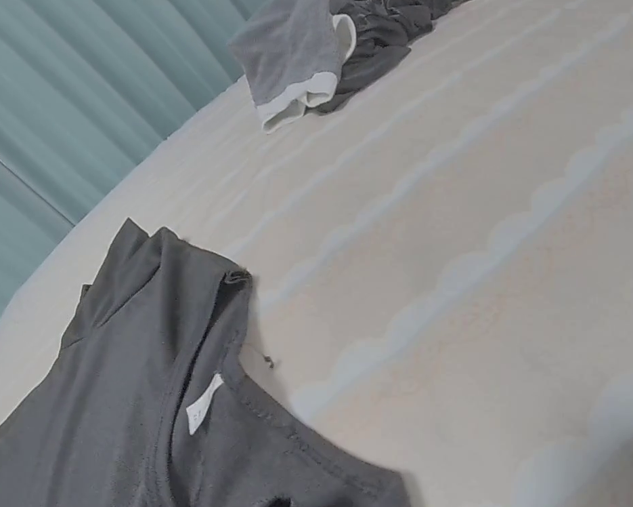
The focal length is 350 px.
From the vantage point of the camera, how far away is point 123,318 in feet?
0.897

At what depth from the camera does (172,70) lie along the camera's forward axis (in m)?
1.365

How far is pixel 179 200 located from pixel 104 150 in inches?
49.35

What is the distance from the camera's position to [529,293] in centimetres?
12.2

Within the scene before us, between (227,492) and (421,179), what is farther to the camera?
(421,179)

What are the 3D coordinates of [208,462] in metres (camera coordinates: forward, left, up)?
(0.121, 0.042, -0.084)

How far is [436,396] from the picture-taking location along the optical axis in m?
0.111

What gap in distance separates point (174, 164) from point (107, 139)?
971mm

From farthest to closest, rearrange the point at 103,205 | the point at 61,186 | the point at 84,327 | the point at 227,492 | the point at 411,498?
the point at 61,186
the point at 103,205
the point at 84,327
the point at 227,492
the point at 411,498

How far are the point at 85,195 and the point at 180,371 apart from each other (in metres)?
1.622

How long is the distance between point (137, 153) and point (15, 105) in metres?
0.583

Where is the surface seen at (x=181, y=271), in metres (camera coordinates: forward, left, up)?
(0.261, 0.104, -0.011)

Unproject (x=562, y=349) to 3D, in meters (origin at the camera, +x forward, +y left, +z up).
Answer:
(0.101, -0.080, -0.026)

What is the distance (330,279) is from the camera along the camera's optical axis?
182 millimetres

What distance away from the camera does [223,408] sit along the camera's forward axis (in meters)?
0.130

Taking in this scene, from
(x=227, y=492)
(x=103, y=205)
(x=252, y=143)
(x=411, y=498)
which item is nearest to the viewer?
(x=411, y=498)

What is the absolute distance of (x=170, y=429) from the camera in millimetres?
141

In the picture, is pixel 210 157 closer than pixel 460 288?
No

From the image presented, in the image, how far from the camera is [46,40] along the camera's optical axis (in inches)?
43.28

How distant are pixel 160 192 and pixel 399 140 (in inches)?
17.49

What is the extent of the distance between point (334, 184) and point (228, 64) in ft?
4.832

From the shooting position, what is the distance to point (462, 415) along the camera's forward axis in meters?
0.102

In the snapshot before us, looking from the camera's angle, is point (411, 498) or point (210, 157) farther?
point (210, 157)
